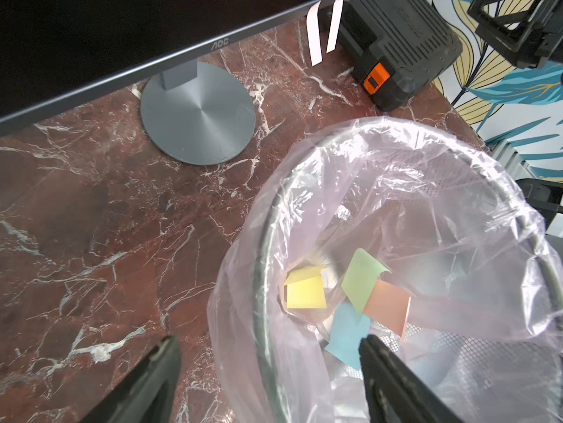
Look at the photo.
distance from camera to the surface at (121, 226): 34.3 cm.
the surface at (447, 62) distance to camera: 57.5 cm.
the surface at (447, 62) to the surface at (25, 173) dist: 84.8 cm.
